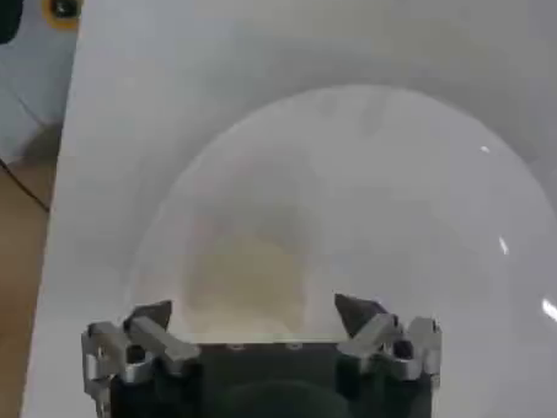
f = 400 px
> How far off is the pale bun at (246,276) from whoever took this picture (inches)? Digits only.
10.5
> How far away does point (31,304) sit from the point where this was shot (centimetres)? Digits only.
89.4
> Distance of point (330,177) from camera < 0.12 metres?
No
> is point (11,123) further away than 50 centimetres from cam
Yes
